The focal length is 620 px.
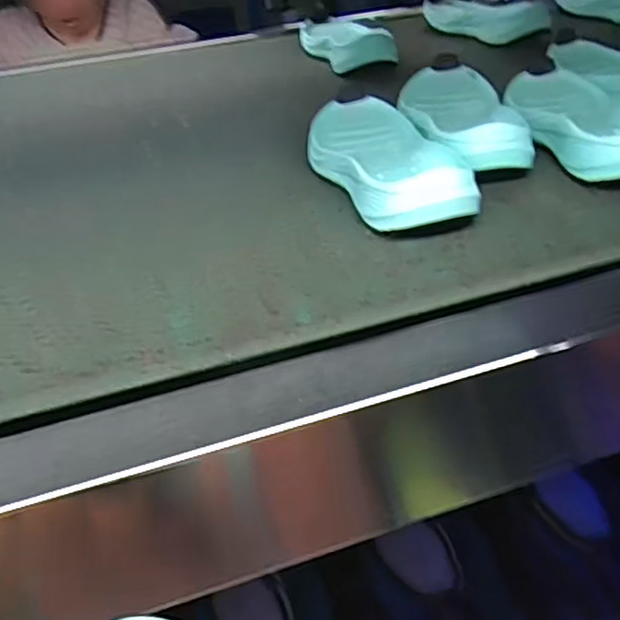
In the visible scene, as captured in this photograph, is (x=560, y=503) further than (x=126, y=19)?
No

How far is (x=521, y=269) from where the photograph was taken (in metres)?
0.35

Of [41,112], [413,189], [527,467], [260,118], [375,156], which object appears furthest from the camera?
[527,467]

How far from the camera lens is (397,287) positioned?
34.3cm

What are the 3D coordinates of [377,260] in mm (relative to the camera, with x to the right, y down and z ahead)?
(40, -29, 368)

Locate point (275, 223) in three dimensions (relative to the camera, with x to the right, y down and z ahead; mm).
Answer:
(-23, -58, 413)

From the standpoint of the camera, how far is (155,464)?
0.798ft

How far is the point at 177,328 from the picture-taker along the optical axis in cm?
32.7

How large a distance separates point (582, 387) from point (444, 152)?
1.450ft

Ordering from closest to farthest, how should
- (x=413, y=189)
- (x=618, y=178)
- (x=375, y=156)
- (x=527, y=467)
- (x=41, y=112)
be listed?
(x=413, y=189)
(x=618, y=178)
(x=375, y=156)
(x=41, y=112)
(x=527, y=467)

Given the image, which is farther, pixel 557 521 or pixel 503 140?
pixel 557 521

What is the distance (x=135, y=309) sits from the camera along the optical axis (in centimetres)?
34.0

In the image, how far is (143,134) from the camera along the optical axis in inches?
23.14

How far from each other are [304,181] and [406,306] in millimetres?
180

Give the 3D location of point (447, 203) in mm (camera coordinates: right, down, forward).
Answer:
(83, -64, 372)

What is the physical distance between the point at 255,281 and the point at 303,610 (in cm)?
45.7

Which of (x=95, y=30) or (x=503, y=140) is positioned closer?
(x=503, y=140)

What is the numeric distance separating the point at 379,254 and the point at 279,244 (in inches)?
2.51

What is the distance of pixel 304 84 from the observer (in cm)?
68.6

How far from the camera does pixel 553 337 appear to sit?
11.48 inches

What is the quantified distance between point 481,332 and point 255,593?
1.568 feet

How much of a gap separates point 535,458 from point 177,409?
589 mm

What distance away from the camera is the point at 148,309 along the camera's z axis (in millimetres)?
340
